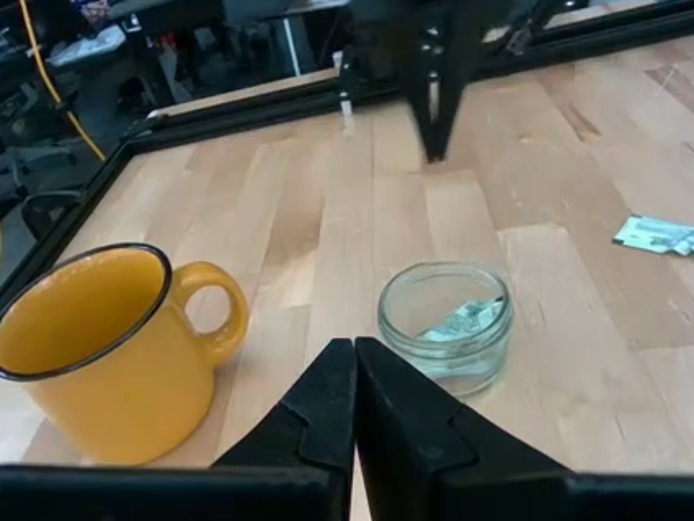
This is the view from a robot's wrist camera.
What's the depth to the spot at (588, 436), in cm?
27.9 centimeters
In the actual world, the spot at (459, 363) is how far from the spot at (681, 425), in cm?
10.9 centimeters
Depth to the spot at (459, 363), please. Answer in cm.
28.9 centimeters
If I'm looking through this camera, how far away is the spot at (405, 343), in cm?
29.1 centimeters
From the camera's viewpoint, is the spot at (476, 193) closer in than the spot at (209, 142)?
yes
